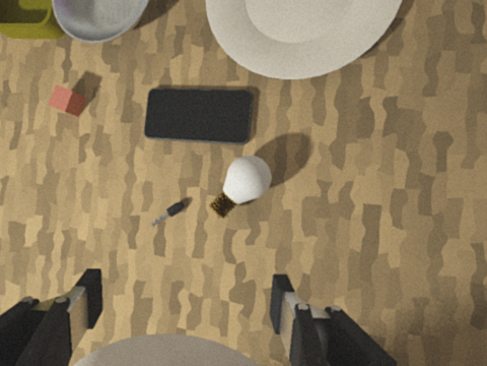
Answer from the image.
How far must I translate sideways so my jaws align with the plug seen at [169, 211]?
A) 39 mm to the right B) 39 mm to the left
B
Is the bulb seen at [242, 184] leftward or rightward of the gripper?
A) left B) right
B
Compute the x-y correction (end-effector frame, no approach) needed to point the gripper at the block seen at [67, 101].
A) 185 mm to the left; 109 mm up B) 185 mm to the left; 109 mm down C) 185 mm to the right; 109 mm down D) 185 mm to the right; 109 mm up
A
Left/right offset of the point at [482, 339] with respect to the end effector?
A) 301 mm to the right B) 301 mm to the left
A
How far ahead, along the approach direction, is the plug seen at [169, 211] from the gripper fingers?
A) 246 mm B) 467 mm
A
From the wrist cam's point of view, where is the point at [324, 109] relative to the gripper's aim, horizontally and vertically?
A) 152 mm to the left; 99 mm down B) 152 mm to the right; 99 mm up C) 152 mm to the left; 99 mm up D) 152 mm to the right; 99 mm down
B
Could you estimate how far the phone seen at [199, 115] is from the fingertips of the gripper?
A) 408 mm B) 206 mm C) 290 mm D) 147 mm
C
What advance is still needed to bring the fingertips level with the block seen at [67, 101]?
A) 1699 mm B) 546 mm C) 963 mm D) 309 mm
D
